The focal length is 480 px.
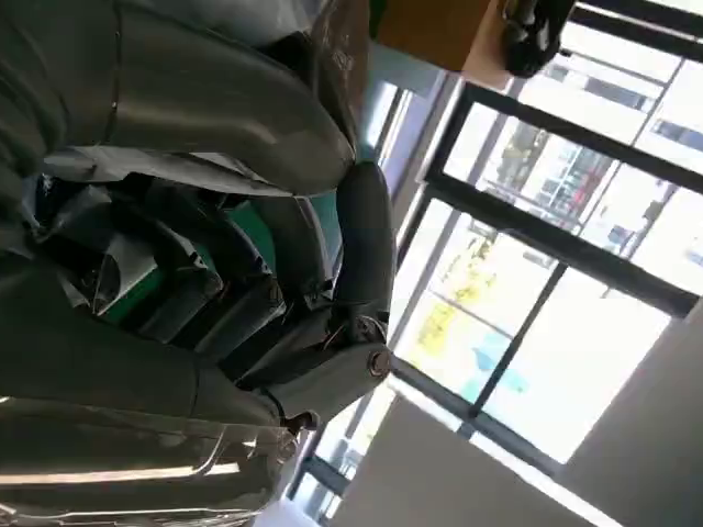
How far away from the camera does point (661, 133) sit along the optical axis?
2.636m

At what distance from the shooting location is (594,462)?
2654mm

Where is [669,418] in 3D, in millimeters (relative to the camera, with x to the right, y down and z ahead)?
(1650, 808, 2449)

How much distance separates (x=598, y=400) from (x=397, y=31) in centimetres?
296.9

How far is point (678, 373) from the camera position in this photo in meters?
2.401

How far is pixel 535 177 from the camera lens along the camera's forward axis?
9.771 ft

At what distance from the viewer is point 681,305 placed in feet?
8.392

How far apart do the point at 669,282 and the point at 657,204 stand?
44.4 centimetres

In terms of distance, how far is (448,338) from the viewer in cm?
337.6

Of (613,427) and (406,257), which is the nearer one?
(613,427)

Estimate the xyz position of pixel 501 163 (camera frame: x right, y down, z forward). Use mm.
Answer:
(965, -647, 3068)

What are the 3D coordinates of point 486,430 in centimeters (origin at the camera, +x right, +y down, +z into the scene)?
(89.6, 111.8, 315.5)

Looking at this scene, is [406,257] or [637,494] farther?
[406,257]

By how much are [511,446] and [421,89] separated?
287.0 cm

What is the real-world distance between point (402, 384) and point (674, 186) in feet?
7.035

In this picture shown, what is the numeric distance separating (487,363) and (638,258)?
1139mm

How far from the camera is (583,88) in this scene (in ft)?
9.196

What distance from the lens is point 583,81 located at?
9.183 ft

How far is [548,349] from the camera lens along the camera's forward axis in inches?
118.48

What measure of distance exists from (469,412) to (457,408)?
0.276ft
